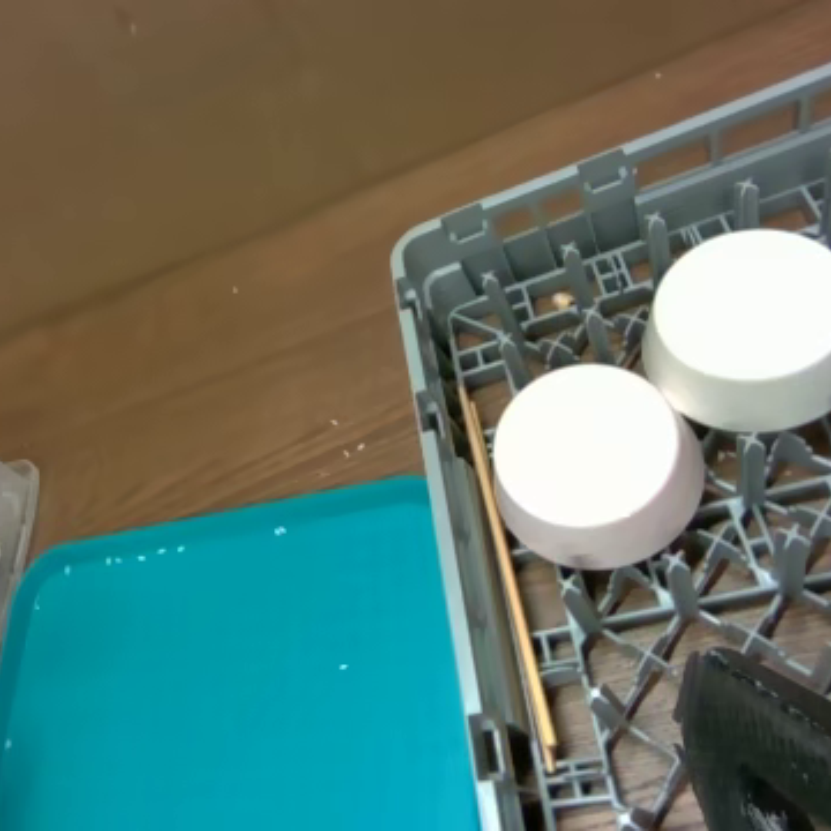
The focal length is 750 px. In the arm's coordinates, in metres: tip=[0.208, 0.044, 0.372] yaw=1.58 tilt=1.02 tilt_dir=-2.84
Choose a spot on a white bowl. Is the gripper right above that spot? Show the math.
White bowl: at (758, 342)
Where the gripper would land: (633, 808)
Error right in the picture ≈ 0.110 m
Error up in the picture ≈ 0.212 m
Picture right, in the arm's axes = (cos(yaw), sin(yaw)) = (cos(1.58), sin(1.58)) = (-0.009, 1.000)
Picture up, in the arm's axes = (-sin(yaw), cos(yaw)) = (-1.000, -0.009)
Move = error right * picture right + error up * picture up = 0.110 * (-0.009, 1.000) + 0.212 * (-1.000, -0.009) = (-0.213, 0.108) m
Target = tip + move = (0.208, 0.044) + (-0.213, 0.108) = (-0.005, 0.152) m
Length of the move = sqrt((-0.213)^2 + 0.108^2) = 0.239 m
Lined up (within 0.02 m)? 0.239 >= 0.02, so no
